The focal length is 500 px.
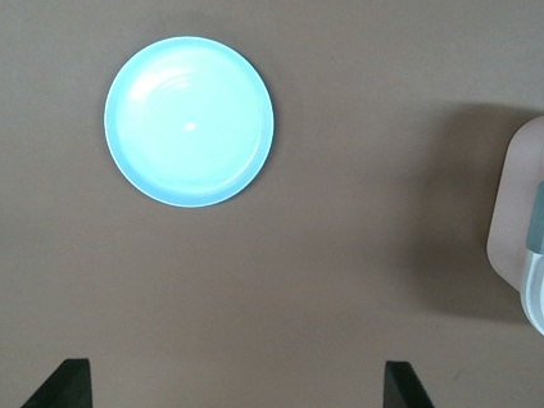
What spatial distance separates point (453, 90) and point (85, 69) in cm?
41.4

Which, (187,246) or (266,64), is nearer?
(266,64)

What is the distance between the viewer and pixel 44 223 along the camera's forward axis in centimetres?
57.8

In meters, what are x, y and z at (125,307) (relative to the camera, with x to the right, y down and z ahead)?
(-0.178, 0.125, 0.600)

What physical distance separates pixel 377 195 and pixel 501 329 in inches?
9.23

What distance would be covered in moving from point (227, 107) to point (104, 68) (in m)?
0.143

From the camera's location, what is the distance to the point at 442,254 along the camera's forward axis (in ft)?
1.967

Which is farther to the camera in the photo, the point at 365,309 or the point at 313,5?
the point at 365,309

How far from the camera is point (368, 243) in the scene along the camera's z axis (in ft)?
1.949

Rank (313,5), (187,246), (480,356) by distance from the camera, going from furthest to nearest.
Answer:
(480,356) → (187,246) → (313,5)

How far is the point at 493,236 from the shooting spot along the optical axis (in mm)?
571

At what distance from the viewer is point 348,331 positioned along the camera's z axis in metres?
0.615

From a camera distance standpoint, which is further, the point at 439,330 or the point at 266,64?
the point at 439,330

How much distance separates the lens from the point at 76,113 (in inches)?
21.86

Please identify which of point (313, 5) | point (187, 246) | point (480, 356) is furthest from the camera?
point (480, 356)

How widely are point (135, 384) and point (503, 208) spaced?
1.591 feet

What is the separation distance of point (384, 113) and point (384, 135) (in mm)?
25

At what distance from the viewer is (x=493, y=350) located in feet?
2.051

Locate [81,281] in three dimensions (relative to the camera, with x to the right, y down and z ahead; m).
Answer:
(-0.228, 0.093, 0.592)

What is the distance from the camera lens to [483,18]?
0.549 metres

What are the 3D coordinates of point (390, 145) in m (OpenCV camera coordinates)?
(0.137, -0.067, 0.573)

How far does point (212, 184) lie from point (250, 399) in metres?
0.280

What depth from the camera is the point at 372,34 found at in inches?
21.62
